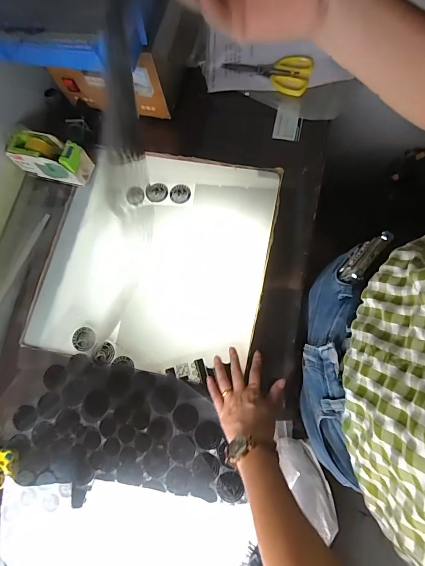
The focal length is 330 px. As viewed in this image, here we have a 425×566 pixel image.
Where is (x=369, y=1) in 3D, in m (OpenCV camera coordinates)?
(0.106, -0.190, 0.224)

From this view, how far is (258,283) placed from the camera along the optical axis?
2.023 feet

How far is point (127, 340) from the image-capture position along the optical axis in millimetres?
581

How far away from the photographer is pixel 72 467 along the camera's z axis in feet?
1.765

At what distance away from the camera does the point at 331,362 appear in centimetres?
38.6

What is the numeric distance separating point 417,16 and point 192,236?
44.7cm

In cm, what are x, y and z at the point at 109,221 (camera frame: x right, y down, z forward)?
(-19.9, -11.9, 63.6)

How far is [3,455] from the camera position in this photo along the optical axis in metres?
0.541

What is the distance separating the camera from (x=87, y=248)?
0.631 meters

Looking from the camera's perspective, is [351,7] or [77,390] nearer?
[351,7]

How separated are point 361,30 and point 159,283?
46.8 centimetres

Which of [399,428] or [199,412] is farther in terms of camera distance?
[199,412]

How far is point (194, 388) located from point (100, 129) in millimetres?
558

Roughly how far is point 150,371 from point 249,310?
0.204 meters

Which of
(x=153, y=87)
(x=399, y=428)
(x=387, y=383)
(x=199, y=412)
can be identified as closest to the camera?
(x=399, y=428)

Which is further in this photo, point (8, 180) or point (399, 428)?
point (8, 180)

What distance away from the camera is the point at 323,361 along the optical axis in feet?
1.301

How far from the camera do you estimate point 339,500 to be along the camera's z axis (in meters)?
0.517

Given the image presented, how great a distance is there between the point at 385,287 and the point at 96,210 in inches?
21.13

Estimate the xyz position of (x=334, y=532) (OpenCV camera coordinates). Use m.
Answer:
(0.181, 0.371, 0.491)

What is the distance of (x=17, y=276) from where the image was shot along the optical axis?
0.634m

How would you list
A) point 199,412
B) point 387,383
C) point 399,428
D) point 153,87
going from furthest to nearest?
point 153,87 > point 199,412 > point 387,383 > point 399,428

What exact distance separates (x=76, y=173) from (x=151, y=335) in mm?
339
